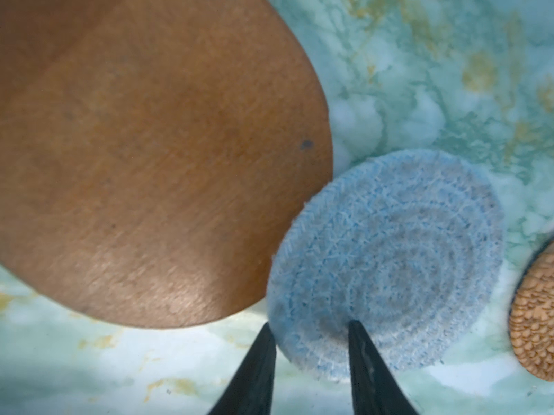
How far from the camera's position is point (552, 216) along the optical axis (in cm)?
10.1

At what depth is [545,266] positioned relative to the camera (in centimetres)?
10.3

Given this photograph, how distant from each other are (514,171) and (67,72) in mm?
167

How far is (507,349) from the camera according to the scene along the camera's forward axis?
123 mm

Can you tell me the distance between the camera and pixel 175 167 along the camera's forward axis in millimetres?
78

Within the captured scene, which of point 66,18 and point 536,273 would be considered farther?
point 536,273

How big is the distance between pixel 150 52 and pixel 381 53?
0.244 feet

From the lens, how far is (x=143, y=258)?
86 mm

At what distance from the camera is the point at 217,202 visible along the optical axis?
8.1 cm

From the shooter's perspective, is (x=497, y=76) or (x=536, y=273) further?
(x=536, y=273)

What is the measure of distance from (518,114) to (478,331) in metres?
0.107

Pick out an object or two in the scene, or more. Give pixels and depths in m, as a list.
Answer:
- blue mat (392, 258): 0.089 m
- disc (141, 162): 0.077 m

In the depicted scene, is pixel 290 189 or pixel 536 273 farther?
pixel 536 273

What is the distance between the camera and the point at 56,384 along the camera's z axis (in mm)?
111

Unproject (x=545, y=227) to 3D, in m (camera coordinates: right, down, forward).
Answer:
(0.137, 0.010, 0.102)

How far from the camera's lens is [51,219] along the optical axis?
0.081 metres

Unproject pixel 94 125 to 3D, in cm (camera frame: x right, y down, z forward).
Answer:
(-5.2, -2.2, 7.4)
